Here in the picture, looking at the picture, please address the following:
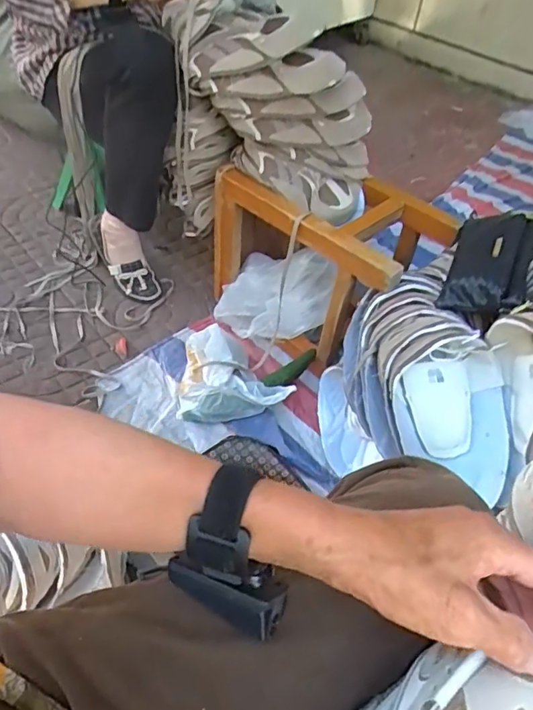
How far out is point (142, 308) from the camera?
110.4cm

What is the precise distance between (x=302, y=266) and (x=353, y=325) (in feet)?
0.637

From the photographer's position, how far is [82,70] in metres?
0.896

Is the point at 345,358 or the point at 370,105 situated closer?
the point at 345,358

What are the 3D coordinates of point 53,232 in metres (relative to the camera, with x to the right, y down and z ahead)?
(-0.517, -0.297, 1.244)

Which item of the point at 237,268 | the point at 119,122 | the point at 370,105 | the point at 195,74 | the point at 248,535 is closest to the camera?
the point at 248,535

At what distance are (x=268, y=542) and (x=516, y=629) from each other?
12.1 centimetres

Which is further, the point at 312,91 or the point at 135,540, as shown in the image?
the point at 312,91

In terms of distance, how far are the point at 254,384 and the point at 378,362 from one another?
289 millimetres

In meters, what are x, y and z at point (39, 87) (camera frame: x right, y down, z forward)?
(-0.432, -0.508, 0.975)

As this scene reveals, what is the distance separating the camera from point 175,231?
133.7 cm

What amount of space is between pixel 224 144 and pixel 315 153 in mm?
170

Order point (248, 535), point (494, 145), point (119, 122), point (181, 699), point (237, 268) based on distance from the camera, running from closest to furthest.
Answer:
1. point (248, 535)
2. point (181, 699)
3. point (119, 122)
4. point (237, 268)
5. point (494, 145)

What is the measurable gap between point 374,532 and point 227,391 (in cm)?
66.3

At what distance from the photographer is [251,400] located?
909mm

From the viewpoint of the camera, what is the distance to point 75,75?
912mm

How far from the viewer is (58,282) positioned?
3.713 feet

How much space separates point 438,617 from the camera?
0.235m

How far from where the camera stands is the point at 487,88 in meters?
1.905

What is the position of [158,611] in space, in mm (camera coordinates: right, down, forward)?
(-71, 167, 335)

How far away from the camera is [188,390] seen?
0.907 m

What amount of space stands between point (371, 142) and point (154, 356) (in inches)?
40.35

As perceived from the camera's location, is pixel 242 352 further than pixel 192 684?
Yes
